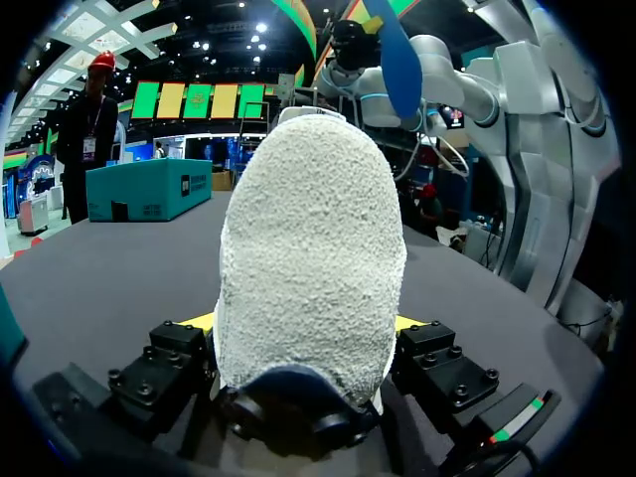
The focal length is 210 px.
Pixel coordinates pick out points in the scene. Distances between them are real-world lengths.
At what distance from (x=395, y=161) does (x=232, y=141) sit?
141.57 inches

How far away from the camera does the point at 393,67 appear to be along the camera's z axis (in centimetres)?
23.2

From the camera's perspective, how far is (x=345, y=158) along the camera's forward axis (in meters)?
0.060

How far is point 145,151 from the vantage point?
153.45 inches

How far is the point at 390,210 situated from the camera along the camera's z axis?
0.205ft

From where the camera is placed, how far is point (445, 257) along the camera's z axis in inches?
13.16

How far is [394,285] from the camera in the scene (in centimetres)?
6.1

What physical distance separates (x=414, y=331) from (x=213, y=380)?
0.287 ft

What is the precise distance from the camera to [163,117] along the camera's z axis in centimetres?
385.2

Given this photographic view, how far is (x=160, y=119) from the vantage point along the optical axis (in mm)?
3838

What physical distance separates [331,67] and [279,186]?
19.39 inches

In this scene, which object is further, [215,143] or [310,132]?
[215,143]

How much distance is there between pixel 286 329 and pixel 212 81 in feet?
20.708

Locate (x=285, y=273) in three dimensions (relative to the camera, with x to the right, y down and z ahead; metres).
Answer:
(-0.007, 0.010, 0.057)

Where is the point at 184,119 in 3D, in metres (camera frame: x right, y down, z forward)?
(-3.265, -3.045, 4.073)

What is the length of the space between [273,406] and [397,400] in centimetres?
8.8

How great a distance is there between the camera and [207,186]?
654mm

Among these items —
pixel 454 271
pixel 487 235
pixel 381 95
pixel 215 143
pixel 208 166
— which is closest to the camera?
pixel 454 271

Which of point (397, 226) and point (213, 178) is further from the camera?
point (213, 178)

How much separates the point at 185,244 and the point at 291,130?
0.956ft

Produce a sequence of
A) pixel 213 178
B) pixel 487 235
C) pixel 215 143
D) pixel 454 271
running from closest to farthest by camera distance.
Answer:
1. pixel 454 271
2. pixel 487 235
3. pixel 213 178
4. pixel 215 143

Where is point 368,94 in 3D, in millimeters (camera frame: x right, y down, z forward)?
(149, -373, 443)

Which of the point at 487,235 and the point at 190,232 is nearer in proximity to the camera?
the point at 190,232
